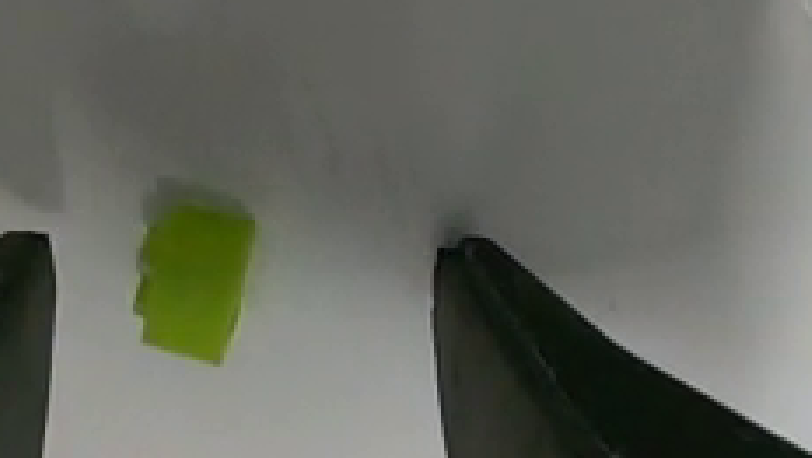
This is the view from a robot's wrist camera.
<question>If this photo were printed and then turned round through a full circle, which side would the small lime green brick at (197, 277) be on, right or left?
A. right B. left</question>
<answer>B</answer>
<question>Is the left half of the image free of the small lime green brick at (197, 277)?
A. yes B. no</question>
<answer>B</answer>
